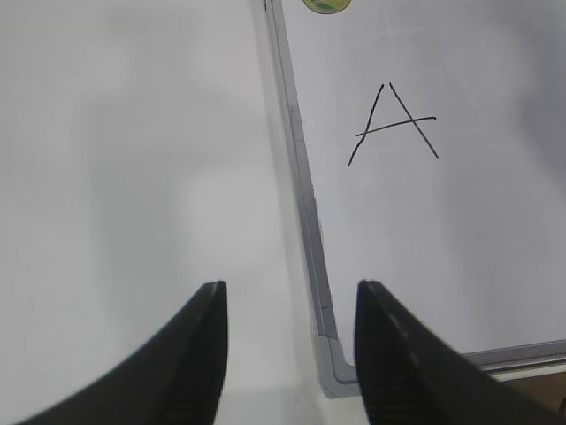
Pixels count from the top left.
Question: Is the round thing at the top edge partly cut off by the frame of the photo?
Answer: Yes, only its lower part is in view.

Question: From the camera, how far is the white tabletop at (133, 159) (centimeters)? Answer in JSON.
Answer: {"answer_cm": 45.9}

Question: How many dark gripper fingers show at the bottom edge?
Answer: Two

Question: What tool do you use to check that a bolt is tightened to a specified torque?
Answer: A torque wrench

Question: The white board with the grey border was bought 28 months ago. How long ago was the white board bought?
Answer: 28 months ago

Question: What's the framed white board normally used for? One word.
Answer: Writing

